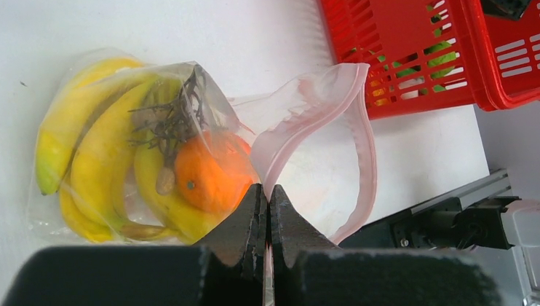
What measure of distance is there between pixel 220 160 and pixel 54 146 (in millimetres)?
150

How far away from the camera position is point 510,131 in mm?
710

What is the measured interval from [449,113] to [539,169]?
0.839ft

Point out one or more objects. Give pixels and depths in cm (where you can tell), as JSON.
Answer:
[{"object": "zipper", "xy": [364, 146]}, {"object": "orange", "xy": [207, 176], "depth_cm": 27.2}, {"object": "zip-top bag", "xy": [302, 138]}]

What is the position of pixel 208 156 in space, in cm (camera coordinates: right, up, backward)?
(-5.3, -0.3, -27.5)

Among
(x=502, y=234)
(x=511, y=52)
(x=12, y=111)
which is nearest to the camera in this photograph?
(x=12, y=111)

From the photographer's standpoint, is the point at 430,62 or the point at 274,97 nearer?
the point at 430,62

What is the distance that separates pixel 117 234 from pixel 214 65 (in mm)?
248

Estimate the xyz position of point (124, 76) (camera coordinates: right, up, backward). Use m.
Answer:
(-0.139, 0.072, -0.300)

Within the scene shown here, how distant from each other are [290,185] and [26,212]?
310 mm

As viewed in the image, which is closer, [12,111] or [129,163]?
[129,163]

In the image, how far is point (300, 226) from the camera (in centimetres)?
9.4

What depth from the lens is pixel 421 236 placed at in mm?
563

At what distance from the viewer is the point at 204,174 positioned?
272 millimetres

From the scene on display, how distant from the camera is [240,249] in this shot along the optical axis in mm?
75

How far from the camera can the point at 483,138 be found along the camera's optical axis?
75.5 centimetres

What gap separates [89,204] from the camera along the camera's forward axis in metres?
0.282

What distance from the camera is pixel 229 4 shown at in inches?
17.85
